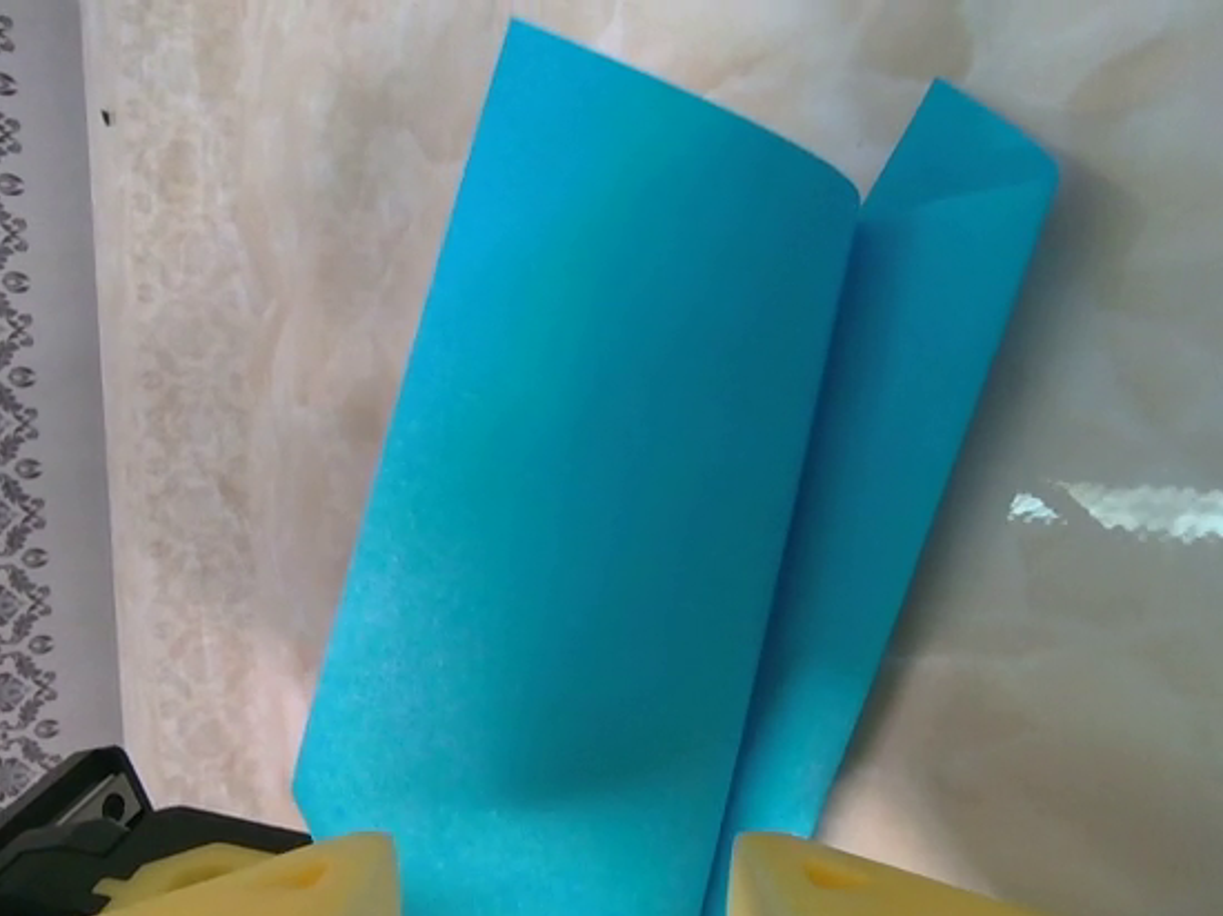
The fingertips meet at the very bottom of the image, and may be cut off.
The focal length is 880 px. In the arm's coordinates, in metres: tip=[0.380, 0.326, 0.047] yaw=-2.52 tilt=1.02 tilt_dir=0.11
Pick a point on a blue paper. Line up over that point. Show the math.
Blue paper: pixel (948, 227)
Going straight down, the gripper lands at: (590, 866)
Gap right in the picture ≈ 0.026 m
Gap up in the picture ≈ 0.067 m
Picture right, in the arm's axes = (cos(yaw), sin(yaw)) = (cos(-2.52), sin(-2.52)) = (-0.813, -0.582)
Picture up, in the arm's axes = (-sin(yaw), cos(yaw)) = (0.582, -0.813)
Move = gap right · picture right + gap up · picture up = 0.026 · (-0.813, -0.582) + 0.067 · (0.582, -0.813) = (0.018, -0.070) m
New position = tip + move = (0.380, 0.326) + (0.018, -0.070) = (0.398, 0.256) m
Length of the move = √(0.018² + (-0.070)²) = 0.072 m
Lined up before the move (within 0.02 m)? 0.072 ≥ 0.02, so no
